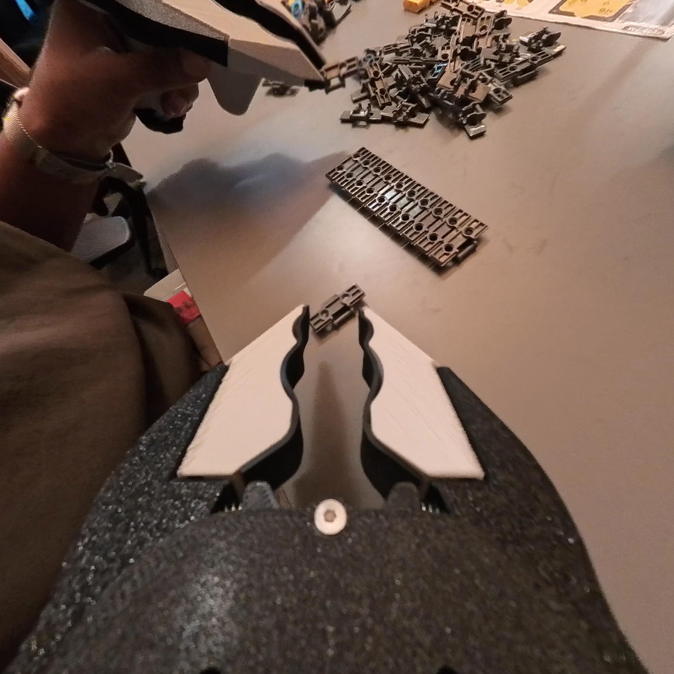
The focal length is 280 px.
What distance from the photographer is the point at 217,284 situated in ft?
0.690

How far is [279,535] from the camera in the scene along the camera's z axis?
0.049 m

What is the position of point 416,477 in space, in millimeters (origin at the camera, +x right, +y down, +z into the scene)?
(18, 32, 65)

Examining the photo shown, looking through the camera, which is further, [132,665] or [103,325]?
[103,325]

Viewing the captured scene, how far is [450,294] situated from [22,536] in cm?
23.5

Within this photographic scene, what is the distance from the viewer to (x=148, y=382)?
20.6cm

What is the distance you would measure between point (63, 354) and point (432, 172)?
267 millimetres

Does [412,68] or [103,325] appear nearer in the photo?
[103,325]

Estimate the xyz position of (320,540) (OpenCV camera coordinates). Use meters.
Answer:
(-0.003, 0.035, 0.049)

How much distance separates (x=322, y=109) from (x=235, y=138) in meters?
0.089

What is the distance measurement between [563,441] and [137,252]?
162.1 cm

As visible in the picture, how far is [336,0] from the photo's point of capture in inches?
12.69

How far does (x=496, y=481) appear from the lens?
0.062 m

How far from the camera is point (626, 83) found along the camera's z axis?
0.192 meters

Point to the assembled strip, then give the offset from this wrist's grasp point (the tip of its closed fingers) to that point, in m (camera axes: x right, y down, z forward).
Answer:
[406, 206], offset (0.047, -0.073, 0.037)

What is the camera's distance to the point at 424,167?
0.206 metres

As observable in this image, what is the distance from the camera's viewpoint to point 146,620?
4.0cm

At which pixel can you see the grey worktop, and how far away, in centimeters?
(547,328), 14.7 centimeters

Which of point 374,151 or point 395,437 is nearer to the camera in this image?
point 395,437
